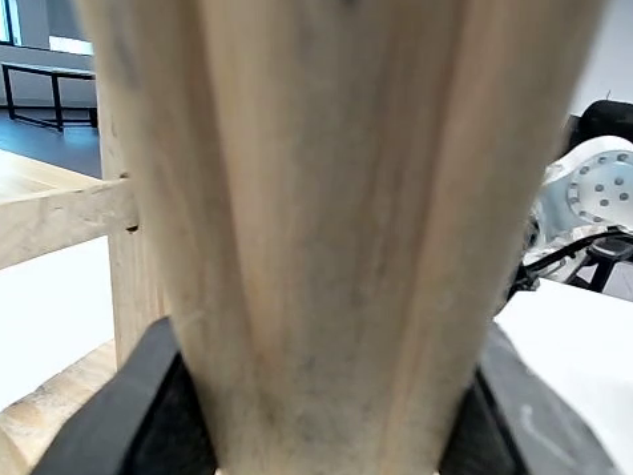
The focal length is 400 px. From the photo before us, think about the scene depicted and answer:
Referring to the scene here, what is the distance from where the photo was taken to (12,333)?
0.308 meters

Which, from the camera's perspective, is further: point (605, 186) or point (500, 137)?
point (605, 186)

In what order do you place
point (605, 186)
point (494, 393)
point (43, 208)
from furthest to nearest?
point (605, 186) → point (43, 208) → point (494, 393)

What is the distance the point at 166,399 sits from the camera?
0.193ft

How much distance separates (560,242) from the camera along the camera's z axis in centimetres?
32.3

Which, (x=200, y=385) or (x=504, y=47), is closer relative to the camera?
(x=504, y=47)

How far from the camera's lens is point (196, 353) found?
0.192 feet

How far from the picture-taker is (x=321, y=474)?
2.65 inches

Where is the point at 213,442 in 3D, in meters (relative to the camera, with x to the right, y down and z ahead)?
(-0.019, 0.038, 0.071)

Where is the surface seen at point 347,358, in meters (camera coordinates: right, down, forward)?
(0.004, 0.017, 0.054)

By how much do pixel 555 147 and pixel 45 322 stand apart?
0.384m

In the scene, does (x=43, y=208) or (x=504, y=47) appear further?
(x=43, y=208)

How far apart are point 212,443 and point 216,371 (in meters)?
0.022

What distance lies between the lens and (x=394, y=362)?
55mm

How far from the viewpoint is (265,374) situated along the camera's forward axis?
5.8 centimetres

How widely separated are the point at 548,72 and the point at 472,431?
0.050 meters

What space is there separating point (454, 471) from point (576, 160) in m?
0.291

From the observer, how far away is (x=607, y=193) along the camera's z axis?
0.284 metres

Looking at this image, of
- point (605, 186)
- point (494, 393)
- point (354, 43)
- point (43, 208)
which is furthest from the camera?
point (605, 186)

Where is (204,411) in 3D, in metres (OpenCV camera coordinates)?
(-0.019, 0.030, 0.068)

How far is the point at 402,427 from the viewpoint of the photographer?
2.44 inches

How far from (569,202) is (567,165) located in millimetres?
27
